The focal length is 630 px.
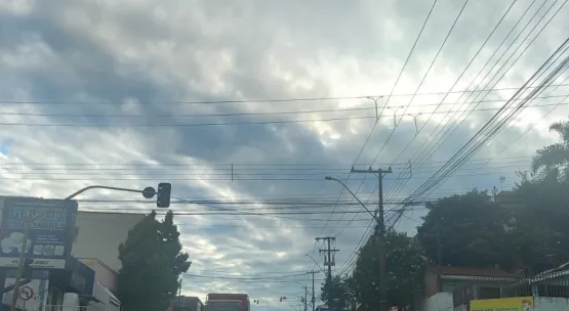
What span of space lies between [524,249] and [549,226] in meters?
3.27

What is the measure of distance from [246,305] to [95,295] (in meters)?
11.1

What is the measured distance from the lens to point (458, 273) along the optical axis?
1837 inches

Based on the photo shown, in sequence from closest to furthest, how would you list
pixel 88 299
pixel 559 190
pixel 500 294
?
pixel 500 294 < pixel 88 299 < pixel 559 190

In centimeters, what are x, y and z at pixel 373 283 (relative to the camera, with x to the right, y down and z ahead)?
(646, 933, 4528)

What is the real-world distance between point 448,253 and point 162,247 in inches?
1062

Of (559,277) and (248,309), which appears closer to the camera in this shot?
(559,277)

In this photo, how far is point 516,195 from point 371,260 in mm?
12788

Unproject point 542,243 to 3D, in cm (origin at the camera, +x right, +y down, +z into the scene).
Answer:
(2203, 757, 5342)

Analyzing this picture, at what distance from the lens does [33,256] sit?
34.2 metres

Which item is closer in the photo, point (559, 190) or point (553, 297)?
point (553, 297)

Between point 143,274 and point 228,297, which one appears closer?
point 228,297

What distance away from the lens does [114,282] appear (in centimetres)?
5420

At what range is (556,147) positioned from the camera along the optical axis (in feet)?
171

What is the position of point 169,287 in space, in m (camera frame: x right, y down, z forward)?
(-10.29, 11.89, 55.80)

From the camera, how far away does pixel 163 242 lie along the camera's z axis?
189 feet

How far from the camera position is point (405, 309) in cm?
5345

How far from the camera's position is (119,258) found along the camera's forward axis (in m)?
56.2

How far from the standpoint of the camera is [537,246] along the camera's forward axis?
176 feet

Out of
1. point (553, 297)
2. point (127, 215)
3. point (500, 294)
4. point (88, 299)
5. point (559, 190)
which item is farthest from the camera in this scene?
point (127, 215)

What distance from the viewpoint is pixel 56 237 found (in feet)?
112

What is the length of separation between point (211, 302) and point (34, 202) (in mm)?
15651

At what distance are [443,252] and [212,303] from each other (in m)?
25.8
